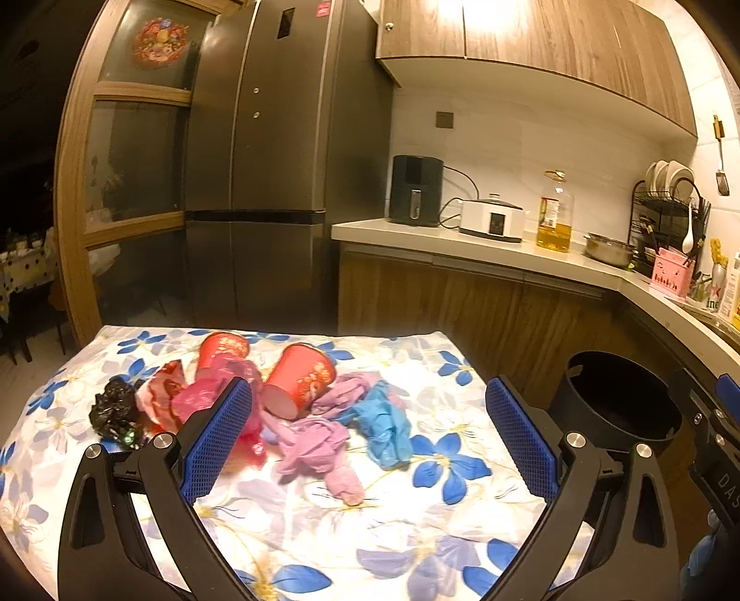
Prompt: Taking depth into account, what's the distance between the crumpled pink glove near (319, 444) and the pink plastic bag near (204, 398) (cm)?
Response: 11.5 cm.

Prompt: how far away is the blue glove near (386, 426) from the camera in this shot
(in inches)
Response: 10.6 in.

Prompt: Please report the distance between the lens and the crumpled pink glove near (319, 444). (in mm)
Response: 243 mm.

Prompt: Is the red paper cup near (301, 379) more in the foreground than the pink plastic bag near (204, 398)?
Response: No.

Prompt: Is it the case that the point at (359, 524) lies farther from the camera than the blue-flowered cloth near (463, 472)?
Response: No.

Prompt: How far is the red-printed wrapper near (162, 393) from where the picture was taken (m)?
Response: 0.225 m.

